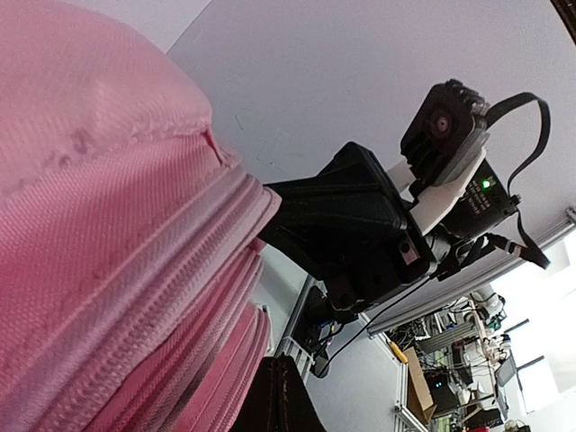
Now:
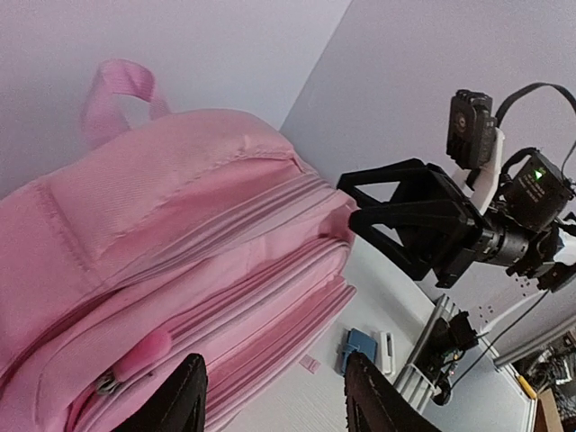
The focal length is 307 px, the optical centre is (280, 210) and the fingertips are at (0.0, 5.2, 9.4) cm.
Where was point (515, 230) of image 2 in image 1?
[442, 237]
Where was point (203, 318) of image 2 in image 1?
out of view
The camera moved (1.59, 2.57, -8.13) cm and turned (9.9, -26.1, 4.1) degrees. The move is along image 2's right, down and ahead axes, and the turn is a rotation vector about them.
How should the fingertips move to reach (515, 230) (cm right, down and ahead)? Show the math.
In image 1: (442, 237)
Lens distortion: too large to triangulate
Depth ≈ 22.9 cm
Right of the camera ≈ 22.0 cm
Down from the camera ≈ 1.9 cm
Offset = (right, down, depth) - fingertips = (22.0, 1.9, 22.9) - (0.0, 5.2, 9.4) = (22.0, -3.3, 13.5) cm
Between the fingers? no
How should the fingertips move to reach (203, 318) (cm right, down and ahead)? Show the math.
In image 1: out of view, so can't triangulate
Depth ≈ 13.8 cm
Right of the camera ≈ -3.7 cm
Down from the camera ≈ 5.2 cm
Offset = (right, down, depth) - fingertips = (-3.7, 5.2, 13.8) - (0.0, 5.2, 9.4) = (-3.7, 0.0, 4.4) cm
Between the fingers? no
